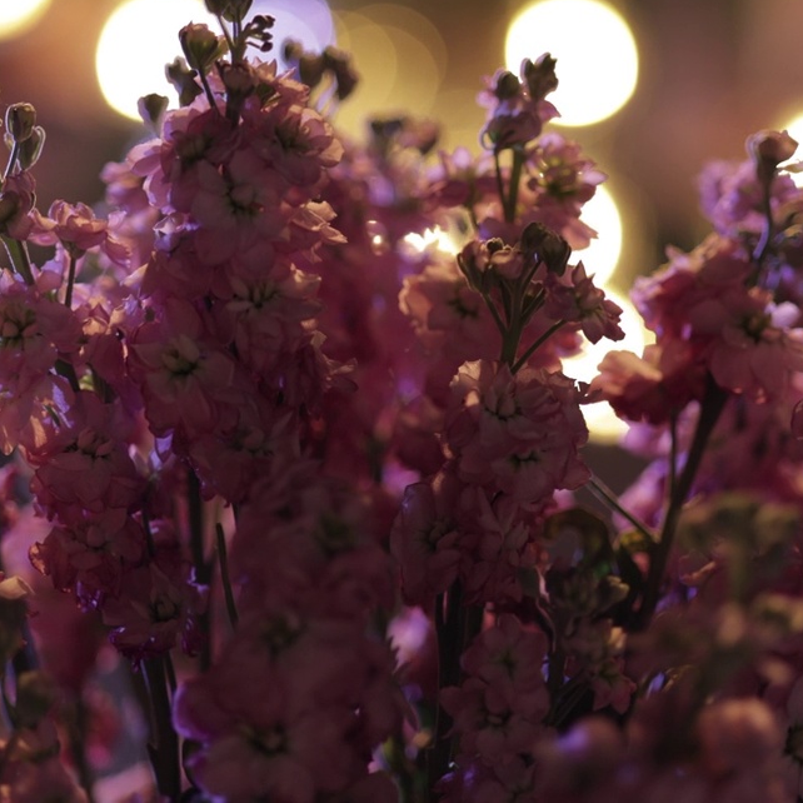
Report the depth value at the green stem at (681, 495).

about 49.2 centimeters

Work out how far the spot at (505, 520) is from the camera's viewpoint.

about 45.3 centimeters

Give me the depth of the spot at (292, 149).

about 46.3 centimeters

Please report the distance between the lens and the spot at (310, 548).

about 40.5 centimeters

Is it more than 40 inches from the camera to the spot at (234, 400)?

no

